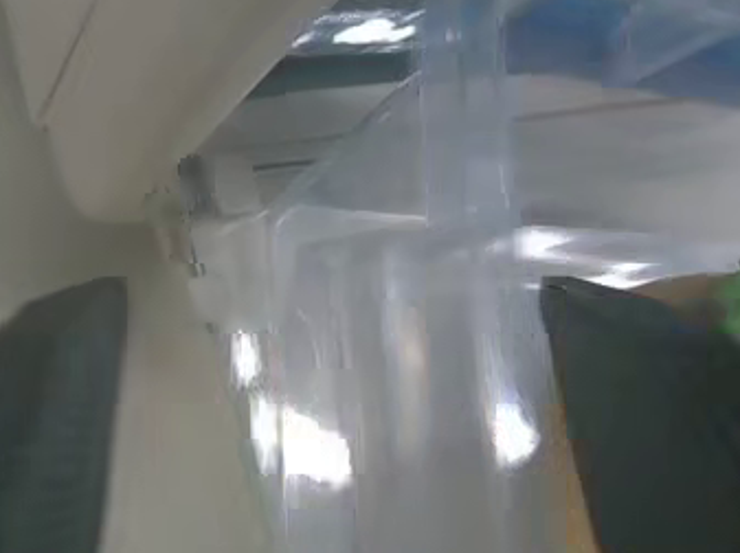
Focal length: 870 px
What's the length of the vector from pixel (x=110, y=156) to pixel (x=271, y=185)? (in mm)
50
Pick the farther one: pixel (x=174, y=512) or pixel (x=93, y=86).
pixel (x=174, y=512)
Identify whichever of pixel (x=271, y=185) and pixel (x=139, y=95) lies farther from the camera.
pixel (x=271, y=185)
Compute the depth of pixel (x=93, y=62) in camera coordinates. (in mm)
105
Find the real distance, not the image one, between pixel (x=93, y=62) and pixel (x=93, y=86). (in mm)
3
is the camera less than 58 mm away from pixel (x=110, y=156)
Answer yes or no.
no
